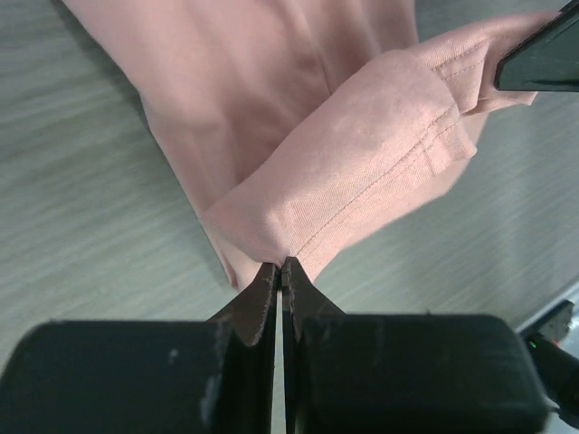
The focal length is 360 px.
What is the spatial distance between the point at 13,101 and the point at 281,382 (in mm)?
167

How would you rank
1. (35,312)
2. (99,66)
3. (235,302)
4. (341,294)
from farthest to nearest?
1. (341,294)
2. (35,312)
3. (99,66)
4. (235,302)

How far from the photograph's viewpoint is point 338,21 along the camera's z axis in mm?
201

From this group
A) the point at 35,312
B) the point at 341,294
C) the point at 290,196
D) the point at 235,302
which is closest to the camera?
the point at 235,302

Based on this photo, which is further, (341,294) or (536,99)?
(536,99)

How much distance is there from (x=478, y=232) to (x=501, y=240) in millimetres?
46

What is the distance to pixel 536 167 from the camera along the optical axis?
358mm

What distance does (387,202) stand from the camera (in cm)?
16.7

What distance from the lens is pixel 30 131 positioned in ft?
0.534

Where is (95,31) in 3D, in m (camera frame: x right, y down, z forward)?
(-0.086, -0.083, 0.155)

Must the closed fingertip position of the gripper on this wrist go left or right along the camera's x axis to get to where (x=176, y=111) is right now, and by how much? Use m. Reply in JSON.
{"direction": "left", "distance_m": 0.052}

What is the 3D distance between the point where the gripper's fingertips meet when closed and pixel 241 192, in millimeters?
35

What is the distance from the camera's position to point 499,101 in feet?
0.557

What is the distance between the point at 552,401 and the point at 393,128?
462 mm

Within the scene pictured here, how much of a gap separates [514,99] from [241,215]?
0.141 meters

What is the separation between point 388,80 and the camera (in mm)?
156

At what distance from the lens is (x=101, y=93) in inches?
6.72

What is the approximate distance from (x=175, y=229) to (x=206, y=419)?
0.190m

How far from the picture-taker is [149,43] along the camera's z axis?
0.523ft

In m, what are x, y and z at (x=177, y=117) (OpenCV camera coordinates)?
(-0.055, -0.050, 0.174)

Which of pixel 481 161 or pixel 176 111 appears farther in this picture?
pixel 481 161

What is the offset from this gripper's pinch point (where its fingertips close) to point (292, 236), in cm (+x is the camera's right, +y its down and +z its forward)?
(0.4, -1.1, -0.7)

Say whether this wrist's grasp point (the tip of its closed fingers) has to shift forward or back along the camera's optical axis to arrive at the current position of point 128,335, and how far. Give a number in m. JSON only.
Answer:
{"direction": "back", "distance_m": 0.116}

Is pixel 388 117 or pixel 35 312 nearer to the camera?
pixel 388 117

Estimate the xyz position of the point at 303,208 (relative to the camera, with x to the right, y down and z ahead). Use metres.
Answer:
(0.005, -0.004, 0.143)

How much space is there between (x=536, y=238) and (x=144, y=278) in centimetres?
41.6

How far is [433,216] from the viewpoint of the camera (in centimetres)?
31.0
